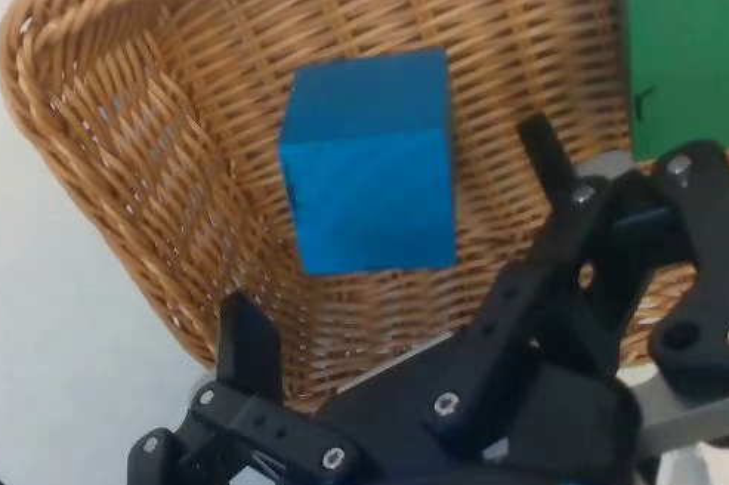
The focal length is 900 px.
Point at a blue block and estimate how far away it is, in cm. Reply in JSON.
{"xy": [365, 145], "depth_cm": 25.6}
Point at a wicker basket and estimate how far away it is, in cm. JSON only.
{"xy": [145, 82], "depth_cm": 30.6}
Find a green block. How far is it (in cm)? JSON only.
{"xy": [677, 15], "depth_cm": 22.0}
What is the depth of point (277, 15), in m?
0.293
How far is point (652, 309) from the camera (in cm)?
30.7
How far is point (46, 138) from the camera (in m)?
0.278
